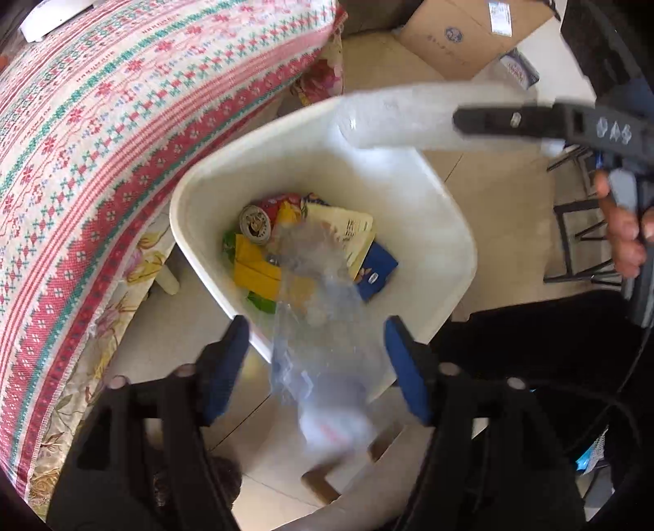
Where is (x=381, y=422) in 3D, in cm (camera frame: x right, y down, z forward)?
(13.9, 35.3, 43.9)

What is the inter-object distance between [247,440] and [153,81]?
0.53m

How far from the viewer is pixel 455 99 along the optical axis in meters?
0.11

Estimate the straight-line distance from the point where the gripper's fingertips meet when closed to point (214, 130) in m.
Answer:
0.14

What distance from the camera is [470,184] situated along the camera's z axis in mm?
631

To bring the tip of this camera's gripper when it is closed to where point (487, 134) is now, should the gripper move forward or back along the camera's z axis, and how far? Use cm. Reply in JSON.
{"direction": "back", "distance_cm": 2.5}

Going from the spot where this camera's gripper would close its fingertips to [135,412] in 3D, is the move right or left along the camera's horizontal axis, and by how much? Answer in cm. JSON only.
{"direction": "left", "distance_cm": 5.7}

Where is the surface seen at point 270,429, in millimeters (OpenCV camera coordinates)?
(-86, 322, 386)

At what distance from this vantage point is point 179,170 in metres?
0.14

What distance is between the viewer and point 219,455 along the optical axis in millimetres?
343

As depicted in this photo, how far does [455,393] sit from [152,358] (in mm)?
450

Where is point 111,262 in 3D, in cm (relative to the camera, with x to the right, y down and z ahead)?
(-12.9, 0.3, 12.0)

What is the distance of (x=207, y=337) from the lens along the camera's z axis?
14.95 inches

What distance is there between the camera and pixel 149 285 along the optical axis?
17.8cm

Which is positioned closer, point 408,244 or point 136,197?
point 136,197

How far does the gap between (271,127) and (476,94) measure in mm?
153

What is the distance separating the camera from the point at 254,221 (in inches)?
11.82

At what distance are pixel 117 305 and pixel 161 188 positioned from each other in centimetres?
9.7

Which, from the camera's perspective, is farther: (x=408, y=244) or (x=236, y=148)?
(x=408, y=244)

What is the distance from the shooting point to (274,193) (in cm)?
32.2

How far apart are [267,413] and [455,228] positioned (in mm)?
423

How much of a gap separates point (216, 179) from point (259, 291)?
6.55 inches

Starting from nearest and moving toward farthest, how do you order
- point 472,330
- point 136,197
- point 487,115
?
1. point 487,115
2. point 136,197
3. point 472,330

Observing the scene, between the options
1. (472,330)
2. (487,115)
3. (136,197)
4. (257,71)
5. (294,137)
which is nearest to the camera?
(487,115)

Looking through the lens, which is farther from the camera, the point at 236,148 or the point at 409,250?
the point at 409,250

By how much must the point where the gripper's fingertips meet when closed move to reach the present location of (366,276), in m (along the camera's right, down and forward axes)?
(0.069, -0.008, 0.209)

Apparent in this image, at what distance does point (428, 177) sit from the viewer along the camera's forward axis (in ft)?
0.74
